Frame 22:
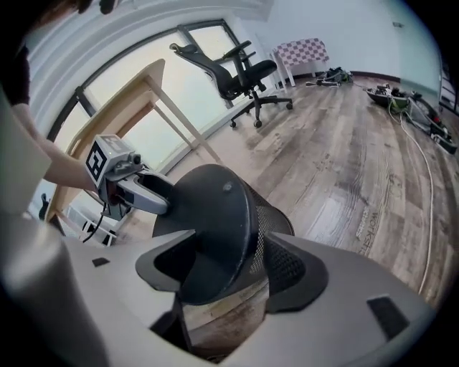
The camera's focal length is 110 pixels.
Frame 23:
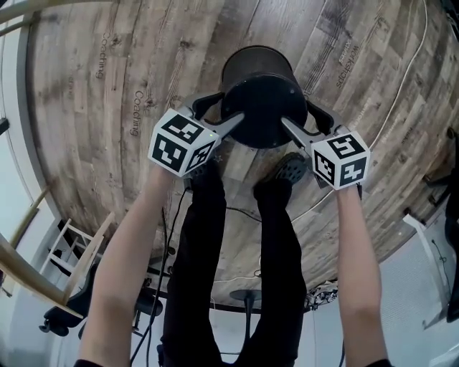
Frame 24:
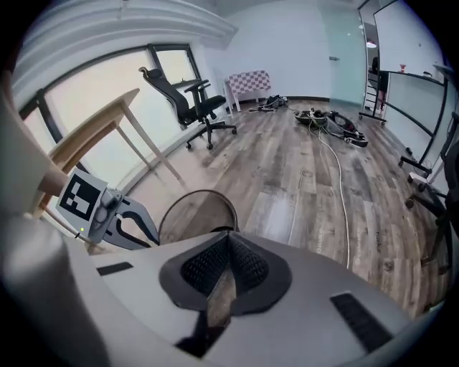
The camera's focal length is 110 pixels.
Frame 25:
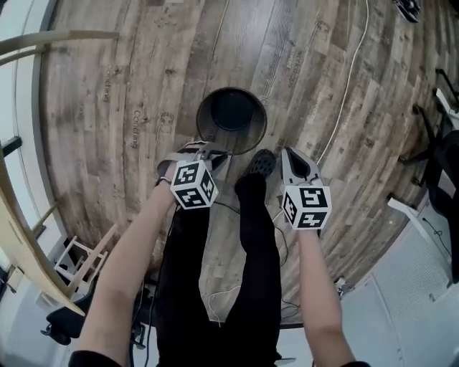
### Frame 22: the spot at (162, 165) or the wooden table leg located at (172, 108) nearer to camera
the wooden table leg located at (172, 108)

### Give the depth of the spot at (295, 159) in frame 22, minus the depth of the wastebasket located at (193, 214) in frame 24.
-14.9 centimeters

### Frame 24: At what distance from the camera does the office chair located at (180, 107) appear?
91.2 centimeters

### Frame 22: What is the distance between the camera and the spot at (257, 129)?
84.3 centimeters

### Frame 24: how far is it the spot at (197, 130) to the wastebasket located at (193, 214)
162.5 centimeters

